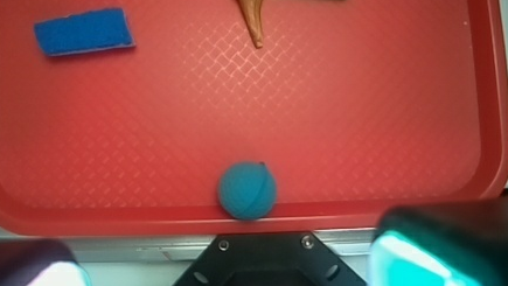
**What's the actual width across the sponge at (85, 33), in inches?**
around 1.1 inches

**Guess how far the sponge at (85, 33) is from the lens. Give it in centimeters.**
around 27.0 centimeters

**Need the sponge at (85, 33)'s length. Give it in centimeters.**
around 6.8 centimeters

